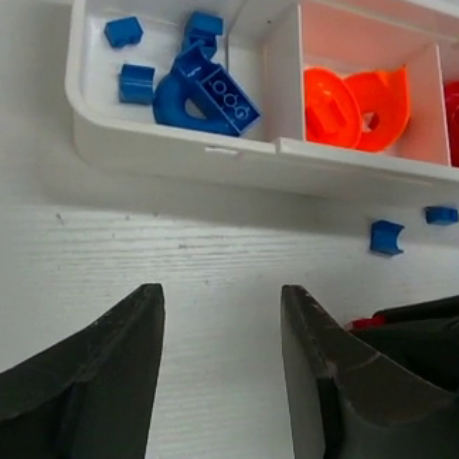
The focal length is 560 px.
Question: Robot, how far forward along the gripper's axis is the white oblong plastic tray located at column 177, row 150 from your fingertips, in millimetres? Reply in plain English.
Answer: Looking down the gripper's axis, the fingertips are behind the white oblong plastic tray located at column 177, row 150 by 87mm.

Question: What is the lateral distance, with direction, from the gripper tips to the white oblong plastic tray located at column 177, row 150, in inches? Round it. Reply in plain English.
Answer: Taken left-right from the claw, the white oblong plastic tray located at column 177, row 150 is located 1in to the left.

